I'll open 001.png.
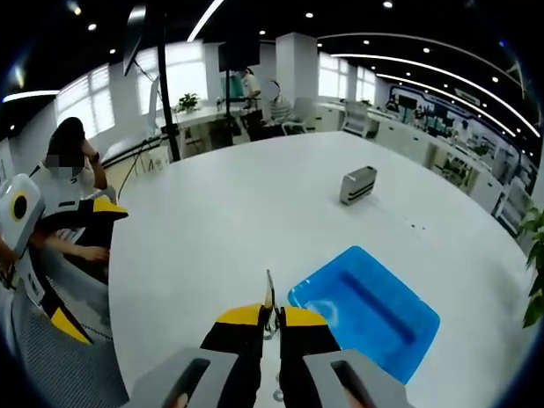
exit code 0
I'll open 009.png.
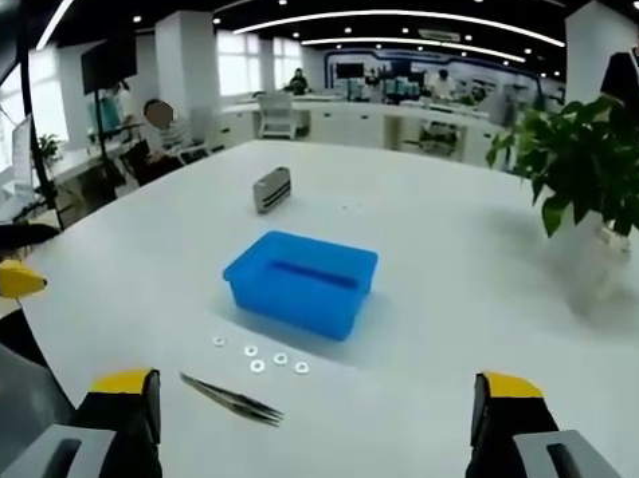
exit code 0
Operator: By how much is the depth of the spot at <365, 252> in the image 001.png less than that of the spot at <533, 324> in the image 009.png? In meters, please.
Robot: 0.085
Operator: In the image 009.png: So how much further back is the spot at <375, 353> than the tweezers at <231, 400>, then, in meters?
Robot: 0.051
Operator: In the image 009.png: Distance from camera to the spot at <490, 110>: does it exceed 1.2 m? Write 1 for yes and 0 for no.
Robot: 1
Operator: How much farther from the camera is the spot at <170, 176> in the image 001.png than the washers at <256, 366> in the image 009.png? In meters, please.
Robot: 0.243
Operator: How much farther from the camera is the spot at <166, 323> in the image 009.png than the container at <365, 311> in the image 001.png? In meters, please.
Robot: 0.130
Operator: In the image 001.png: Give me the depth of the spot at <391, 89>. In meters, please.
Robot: 4.959
